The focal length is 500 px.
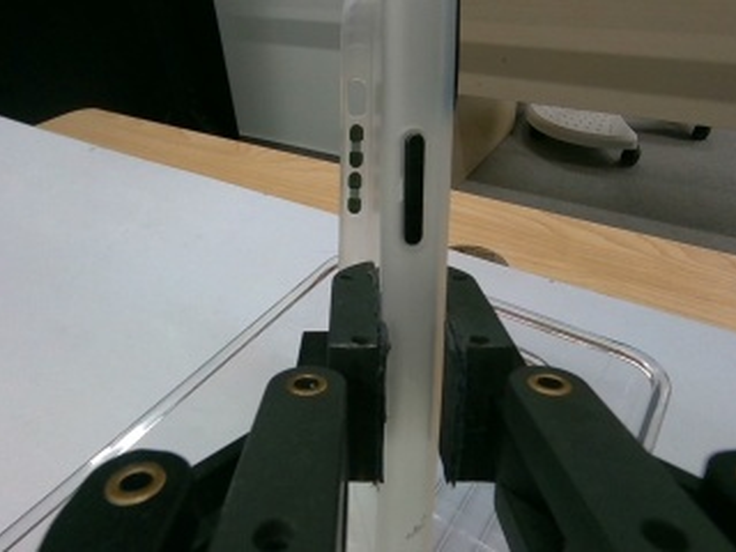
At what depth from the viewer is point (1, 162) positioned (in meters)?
0.436

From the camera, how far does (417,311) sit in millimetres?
71

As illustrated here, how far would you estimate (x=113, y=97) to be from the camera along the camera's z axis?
4.609 ft

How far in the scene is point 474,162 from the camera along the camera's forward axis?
165.4 cm

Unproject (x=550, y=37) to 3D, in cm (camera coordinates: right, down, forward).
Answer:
(41.6, -54.3, 114.1)

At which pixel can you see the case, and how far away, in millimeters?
(412, 173), 67 millimeters

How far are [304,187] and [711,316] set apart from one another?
0.924 feet

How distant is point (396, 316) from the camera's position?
71 mm

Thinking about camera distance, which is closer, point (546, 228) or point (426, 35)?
point (426, 35)

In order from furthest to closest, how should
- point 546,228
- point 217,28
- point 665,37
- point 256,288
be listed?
point 217,28 > point 665,37 > point 546,228 > point 256,288

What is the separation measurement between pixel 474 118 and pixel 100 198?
1.357m

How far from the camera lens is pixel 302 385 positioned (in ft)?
0.234

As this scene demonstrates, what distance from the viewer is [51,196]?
37.5 centimetres

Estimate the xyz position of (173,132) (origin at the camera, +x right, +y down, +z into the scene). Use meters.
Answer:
(-0.203, -0.150, 0.515)

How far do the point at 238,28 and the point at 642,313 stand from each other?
1.633 m

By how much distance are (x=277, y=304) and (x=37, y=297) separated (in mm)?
140

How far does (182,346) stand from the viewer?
0.237 metres

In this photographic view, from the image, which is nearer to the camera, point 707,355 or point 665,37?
point 707,355
